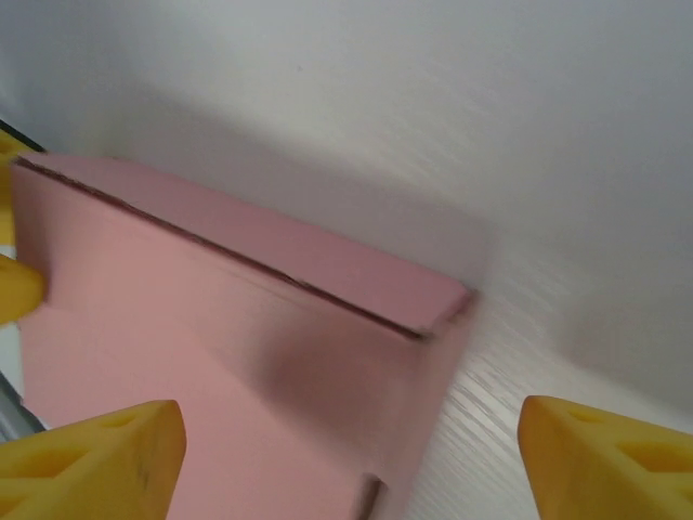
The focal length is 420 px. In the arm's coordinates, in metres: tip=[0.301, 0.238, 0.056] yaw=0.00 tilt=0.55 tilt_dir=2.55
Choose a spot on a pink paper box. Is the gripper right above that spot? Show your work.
Pink paper box: pixel (304, 347)
Spot straight below the gripper: (353, 419)
Gap right in the picture ≈ -0.012 m
Gap up in the picture ≈ 0.015 m
Picture right, in the arm's axes = (cos(yaw), sin(yaw)) = (cos(0.00), sin(0.00)) = (1.000, 0.000)
Picture up, in the arm's axes = (-sin(yaw), cos(yaw)) = (0.000, 1.000)
Move = gap right × picture right + gap up × picture up = -0.012 × (1.000, 0.000) + 0.015 × (0.000, 1.000) = (-0.012, 0.015) m
Goal = tip + move = (0.301, 0.238) + (-0.012, 0.015) = (0.289, 0.253) m
Distance to move = √((-0.012)² + 0.015²) = 0.019 m
Lined up (within 0.02 m)? 0.019 < 0.02, so yes
